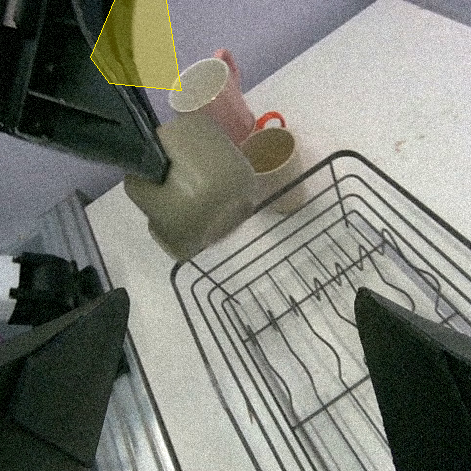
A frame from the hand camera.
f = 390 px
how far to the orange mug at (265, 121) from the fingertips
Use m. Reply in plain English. roughly 0.427 metres
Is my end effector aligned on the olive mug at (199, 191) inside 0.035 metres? Yes.
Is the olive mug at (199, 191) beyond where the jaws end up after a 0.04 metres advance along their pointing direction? Yes.
